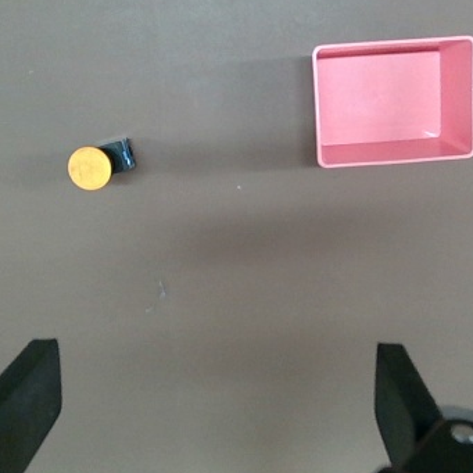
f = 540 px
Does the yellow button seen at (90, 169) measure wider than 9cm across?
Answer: no
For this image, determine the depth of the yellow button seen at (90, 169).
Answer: ~47.3cm
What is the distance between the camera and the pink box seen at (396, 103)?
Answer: ~54.8cm
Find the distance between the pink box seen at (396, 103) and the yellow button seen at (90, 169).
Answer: ~30.5cm
